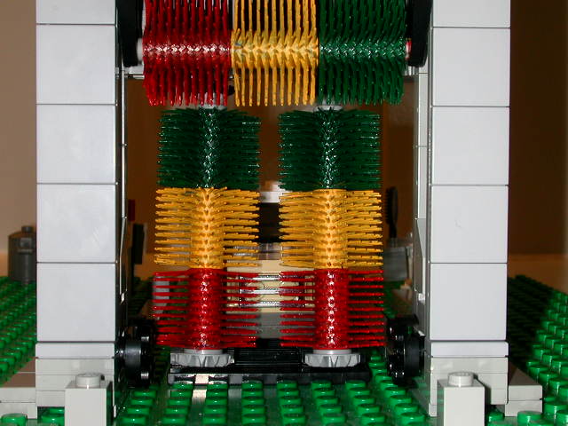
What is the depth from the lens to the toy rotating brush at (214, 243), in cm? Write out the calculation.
Opposite edges: (209, 108), (204, 350)
True span across the view ≈ 6.0 cm
Span in the image = √((209 - 204)² + (350 - 108)²) = 242 px
Focal length ≈ 1050 px
Distance = focal length × true span / span in the image = 1050 × 6.0 / 242 = 26.0 cm
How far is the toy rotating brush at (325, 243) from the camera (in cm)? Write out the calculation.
Opposite edges: (328, 110), (331, 349)
True span across the view ≈ 6.0 cm
Span in the image = √((331 - 328)² + (349 - 110)²) = 239 px
Distance = focal length × true span / span in the image = 1050 × 6.0 / 239 = 26.4 cm
